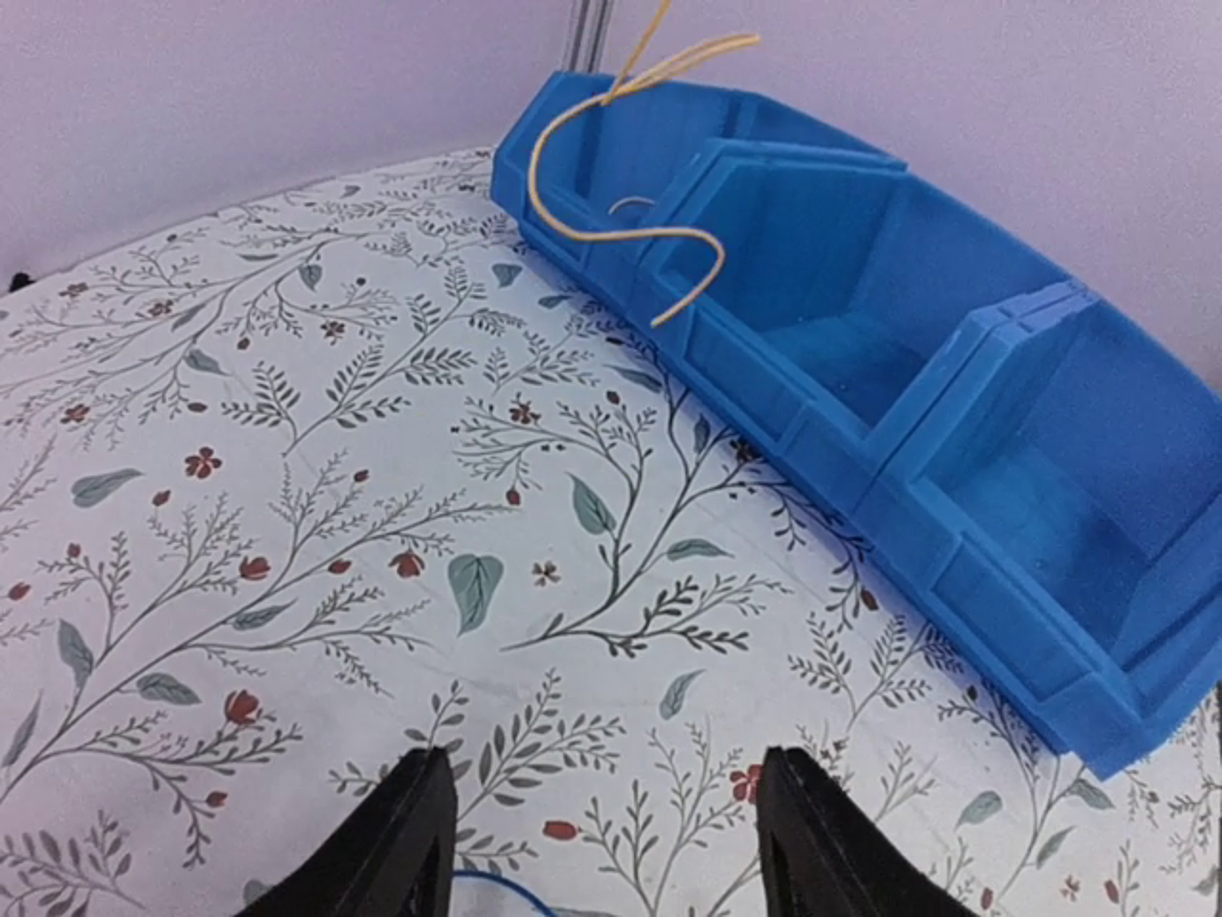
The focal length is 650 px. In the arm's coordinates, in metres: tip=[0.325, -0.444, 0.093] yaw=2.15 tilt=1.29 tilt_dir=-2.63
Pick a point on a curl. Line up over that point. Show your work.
Curl: pixel (650, 234)
Going straight down, the gripper lands at: (535, 876)
Error right in the image ~ 0.024 m
Error up in the image ~ 0.256 m
Image right, in the arm's axes = (cos(yaw), sin(yaw)) = (cos(2.15), sin(2.15)) = (-0.547, 0.837)
Image up, in the arm's axes = (-sin(yaw), cos(yaw)) = (-0.837, -0.547)
Move = error right * image right + error up * image up = 0.024 * (-0.547, 0.837) + 0.256 * (-0.837, -0.547) = (-0.227, -0.120) m
Goal = tip + move = (0.325, -0.444) + (-0.227, -0.120) = (0.098, -0.564) m
Length of the move = sqrt((-0.227)**2 + (-0.120)**2) = 0.257 m
Lined up before moving (within 0.02 m)? 0.257 >= 0.02, so no
